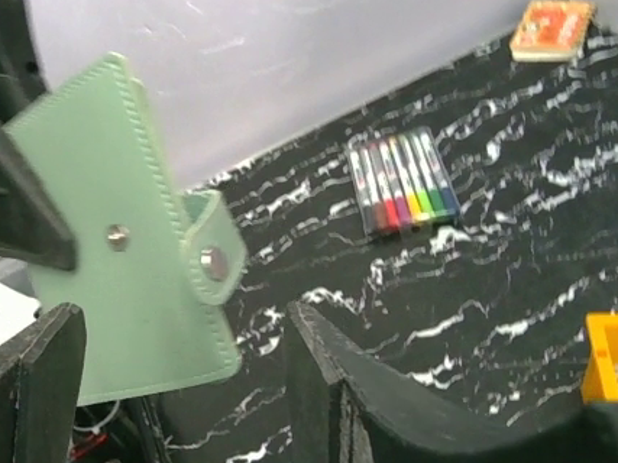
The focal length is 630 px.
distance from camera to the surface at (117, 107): 7.3 inches.
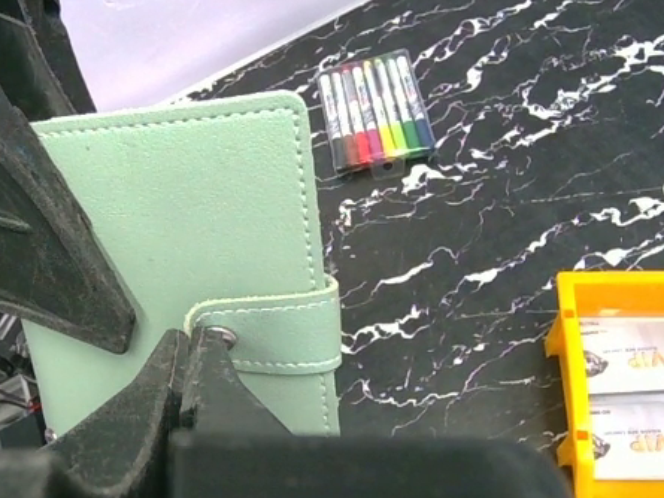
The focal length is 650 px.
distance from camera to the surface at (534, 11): 30.1 inches.
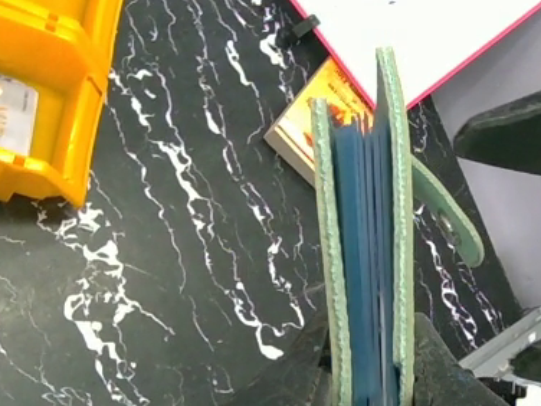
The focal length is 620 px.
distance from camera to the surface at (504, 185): 31.6 inches.
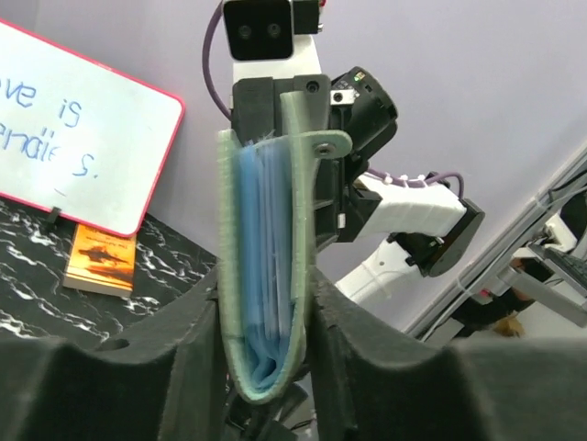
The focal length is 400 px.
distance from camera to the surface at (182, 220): 35.4 inches.
